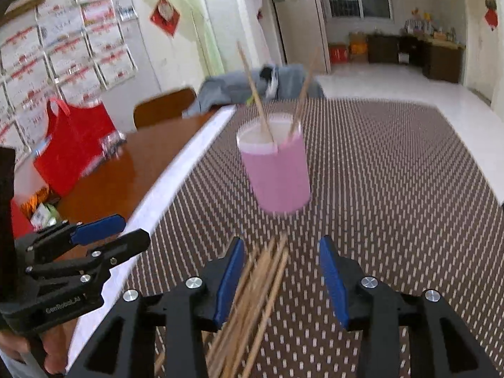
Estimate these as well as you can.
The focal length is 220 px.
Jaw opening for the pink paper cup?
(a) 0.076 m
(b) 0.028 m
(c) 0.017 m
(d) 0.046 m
a

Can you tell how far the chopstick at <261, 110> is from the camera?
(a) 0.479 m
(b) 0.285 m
b

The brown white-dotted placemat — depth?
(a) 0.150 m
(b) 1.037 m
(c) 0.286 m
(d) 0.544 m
c

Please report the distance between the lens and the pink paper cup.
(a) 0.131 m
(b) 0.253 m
b

